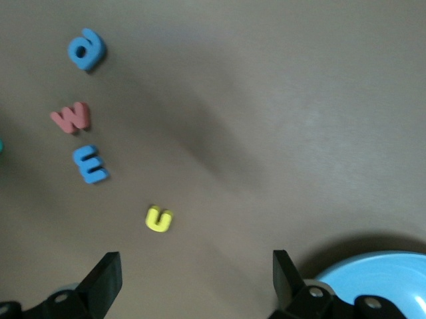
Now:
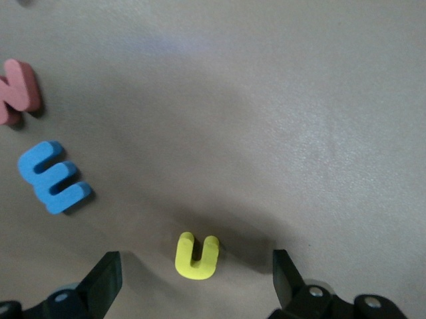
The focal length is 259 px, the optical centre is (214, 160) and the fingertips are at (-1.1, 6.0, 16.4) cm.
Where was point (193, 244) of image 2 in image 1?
[158, 213]
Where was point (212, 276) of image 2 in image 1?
[165, 231]
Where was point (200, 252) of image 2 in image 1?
[161, 218]
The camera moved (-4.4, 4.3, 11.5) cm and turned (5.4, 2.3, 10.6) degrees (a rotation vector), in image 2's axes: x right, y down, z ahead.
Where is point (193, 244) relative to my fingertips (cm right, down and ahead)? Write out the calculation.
Same point in image 1: (158, 213)
Lens distortion: small
With the camera's turn undone = (158, 213) rotated by (-5.4, -2.3, -10.6) degrees = (159, 250)
Shift in x = 159 - 193 = -34 px
Pixels from centre = 159 - 214 = -55 px
Depth = (focal length * move right - pixels from centre * move ahead) / shift = (259 * (-4.4) - (-55) * 11.5) / (-34) = (-1139.6 - (-632.5)) / (-34) = -507.1 / (-34) = 14.9 cm
Right of the camera = (x - centre x) * depth / focal length = (193 - 214) * 14.9 / 259 = -1.2 cm
Down from the camera = (y - centre y) * depth / focal length = (244 - 160) * 14.9 / 259 = 4.8 cm
From the fingertips = (right, down, depth) - fingertips = (-1.2, 4.8, 14.9) - (-1.1, 6.0, 16.4) = (-0.1, -1.2, -1.5) cm
Between the fingers? maybe
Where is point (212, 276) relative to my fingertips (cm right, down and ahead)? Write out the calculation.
Same point in image 1: (165, 231)
Lens distortion: small
With the camera's turn undone = (165, 231) rotated by (-5.4, -2.3, -10.6) degrees = (169, 268)
Shift in x = 169 - 212 = -43 px
Pixels from centre = 169 - 214 = -45 px
Depth = (focal length * move right - pixels from centre * move ahead) / shift = (259 * (-4.4) - (-45) * 11.5) / (-43) = (-1139.6 - (-517.5)) / (-43) = -622.1 / (-43) = 14.5 cm
Right of the camera = (x - centre x) * depth / focal length = (212 - 214) * 14.5 / 259 = -0.1 cm
Down from the camera = (y - centre y) * depth / focal length = (276 - 160) * 14.5 / 259 = 6.5 cm
From the fingertips = (right, down, depth) - fingertips = (-0.1, 6.5, 14.5) - (-1.1, 6.0, 16.4) = (1.0, 0.5, -1.9) cm
Between the fingers? yes
